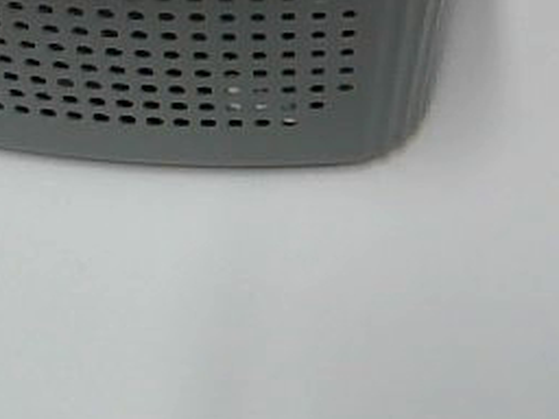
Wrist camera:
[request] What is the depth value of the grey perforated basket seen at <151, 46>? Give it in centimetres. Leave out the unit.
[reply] 36.8
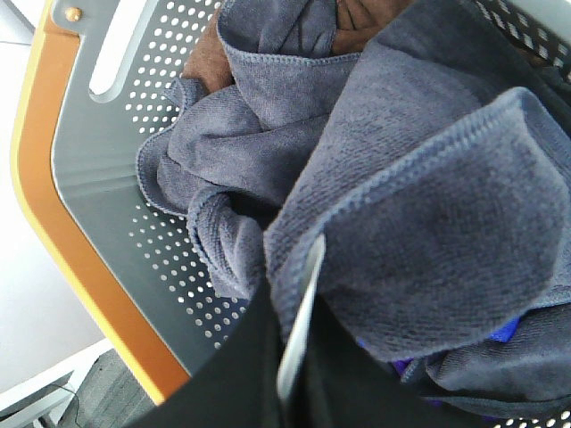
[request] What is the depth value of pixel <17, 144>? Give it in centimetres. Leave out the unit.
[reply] 28.2
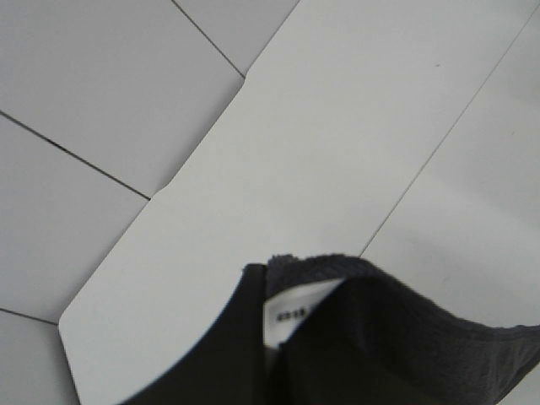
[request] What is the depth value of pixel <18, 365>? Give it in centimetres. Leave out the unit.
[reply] 85.5
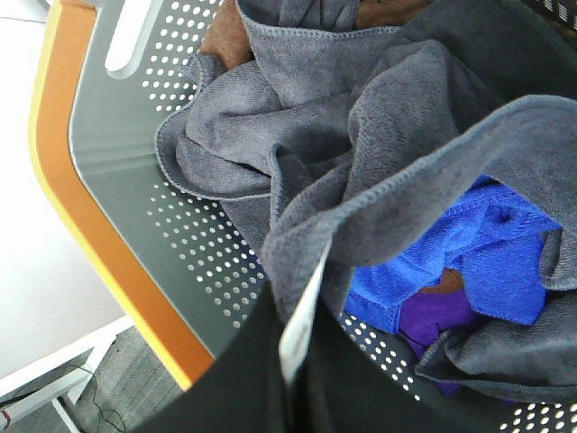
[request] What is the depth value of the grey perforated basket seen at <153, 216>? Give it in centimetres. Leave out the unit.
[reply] 32.0
